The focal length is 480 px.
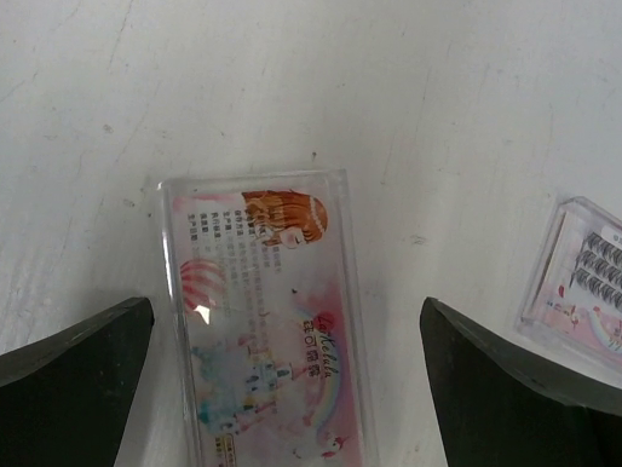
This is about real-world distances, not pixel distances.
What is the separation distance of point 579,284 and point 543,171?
2.05 inches

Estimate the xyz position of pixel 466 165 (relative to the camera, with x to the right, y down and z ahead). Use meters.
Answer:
(0.063, -0.028, 0.194)

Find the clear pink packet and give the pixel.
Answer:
(274,349)

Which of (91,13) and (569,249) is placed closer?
(91,13)

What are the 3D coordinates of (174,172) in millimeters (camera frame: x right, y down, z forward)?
(-45, -20, 156)

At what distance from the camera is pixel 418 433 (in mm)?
176

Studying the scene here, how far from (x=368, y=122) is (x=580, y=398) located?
0.13 meters

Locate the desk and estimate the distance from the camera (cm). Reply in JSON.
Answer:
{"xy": [63, 70], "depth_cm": 14.8}

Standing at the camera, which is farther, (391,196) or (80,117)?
(391,196)

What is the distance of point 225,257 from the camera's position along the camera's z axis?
0.16 meters

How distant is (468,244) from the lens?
191mm

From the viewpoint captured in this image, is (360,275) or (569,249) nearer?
(360,275)

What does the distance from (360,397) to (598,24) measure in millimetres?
202

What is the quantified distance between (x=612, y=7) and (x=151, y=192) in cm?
22.8

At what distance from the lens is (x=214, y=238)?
6.23 inches

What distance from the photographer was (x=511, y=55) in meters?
0.21

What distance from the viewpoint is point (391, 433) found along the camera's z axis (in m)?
0.17

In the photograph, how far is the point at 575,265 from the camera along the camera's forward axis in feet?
0.68

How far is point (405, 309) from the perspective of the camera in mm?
179
